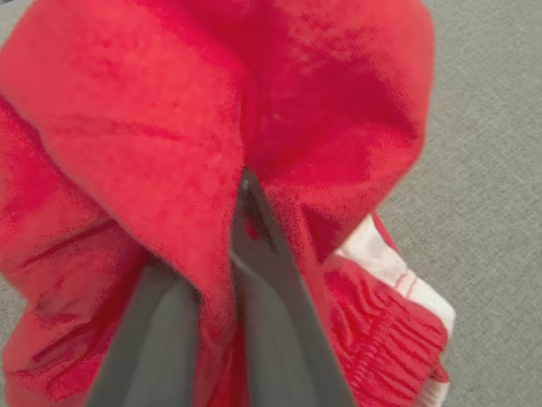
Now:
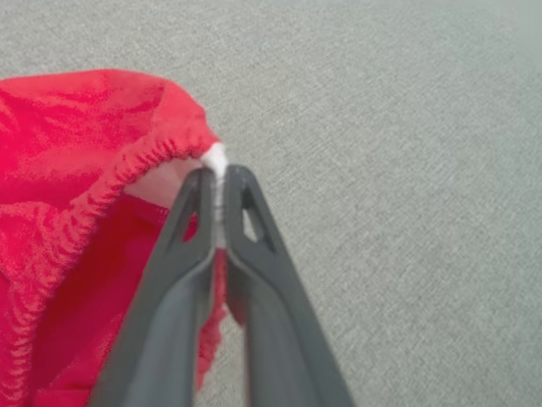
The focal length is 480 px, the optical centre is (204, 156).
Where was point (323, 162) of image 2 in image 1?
[506, 180]
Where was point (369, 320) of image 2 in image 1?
out of view
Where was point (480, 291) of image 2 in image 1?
out of view
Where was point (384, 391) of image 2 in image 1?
out of view
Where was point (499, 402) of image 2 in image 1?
out of view
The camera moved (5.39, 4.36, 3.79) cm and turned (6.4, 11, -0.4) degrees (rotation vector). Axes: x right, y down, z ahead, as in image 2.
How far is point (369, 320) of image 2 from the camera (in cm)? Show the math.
Match in image 1: out of view, so can't triangulate
Depth ≈ 21.0 cm
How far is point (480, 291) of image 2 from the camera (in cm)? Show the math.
Match in image 1: out of view, so can't triangulate
Depth ≈ 24.1 cm
